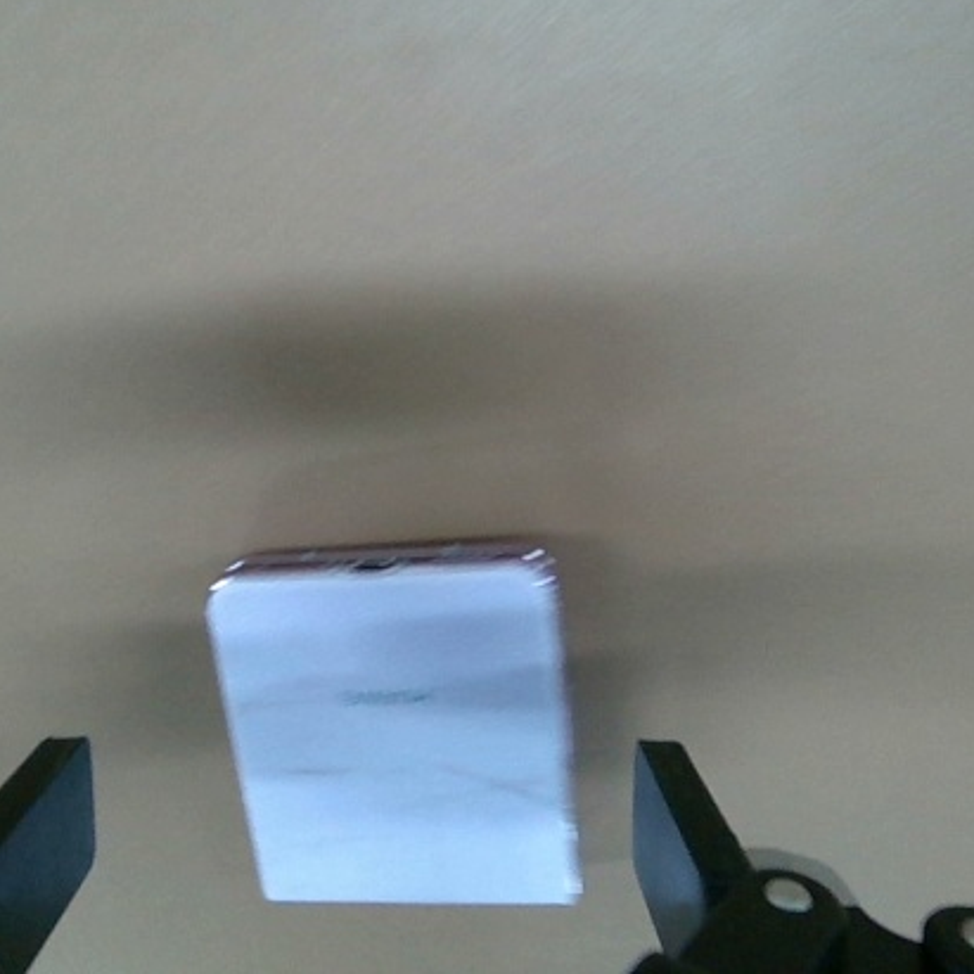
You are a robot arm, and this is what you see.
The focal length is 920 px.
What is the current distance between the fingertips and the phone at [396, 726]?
0.8 in.
